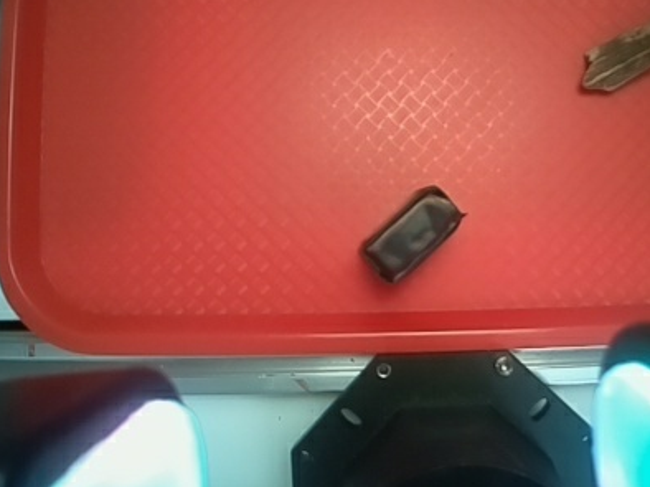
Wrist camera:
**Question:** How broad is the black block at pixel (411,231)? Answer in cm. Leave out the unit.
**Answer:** 2.3

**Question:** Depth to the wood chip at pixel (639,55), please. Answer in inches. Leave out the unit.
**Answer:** 11.2

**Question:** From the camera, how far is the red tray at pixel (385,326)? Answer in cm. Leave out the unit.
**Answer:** 27.3

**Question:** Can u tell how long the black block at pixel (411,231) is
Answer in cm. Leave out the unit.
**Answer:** 4.5

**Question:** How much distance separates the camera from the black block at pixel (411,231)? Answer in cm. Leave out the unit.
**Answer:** 24.0

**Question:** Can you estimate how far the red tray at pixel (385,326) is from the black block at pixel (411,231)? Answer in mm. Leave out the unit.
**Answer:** 60

